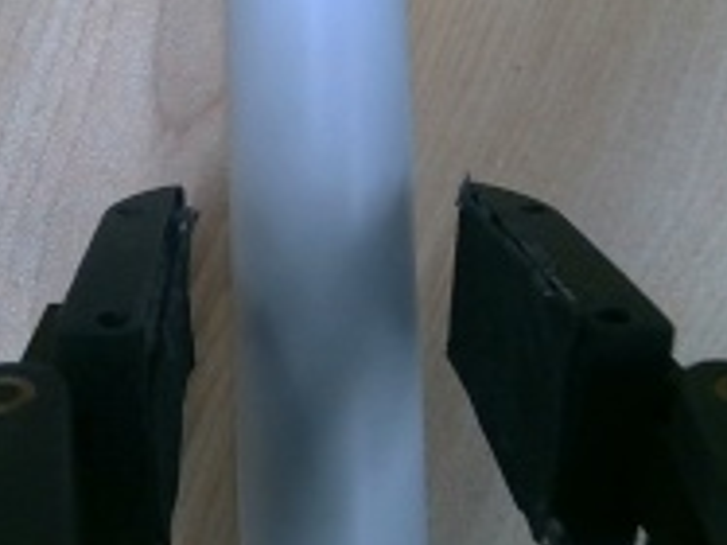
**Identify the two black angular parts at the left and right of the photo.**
Gripper fingers

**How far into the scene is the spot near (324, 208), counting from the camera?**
Its depth is about 9.0 cm.

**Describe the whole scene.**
A long, smooth, pale bluish-white object runs from the top to the bottom of the view, over a light wood-grain surface. A black gripper finger is on each side of it, with a visible gap between each finger and the object. The pale object looks blurry.

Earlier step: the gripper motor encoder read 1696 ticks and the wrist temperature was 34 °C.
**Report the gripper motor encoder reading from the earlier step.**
The gripper motor encoder read 1696 ticks.

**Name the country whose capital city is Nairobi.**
Nairobi is the capital of Kenya.

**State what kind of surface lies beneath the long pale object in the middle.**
A light wood-grain surface

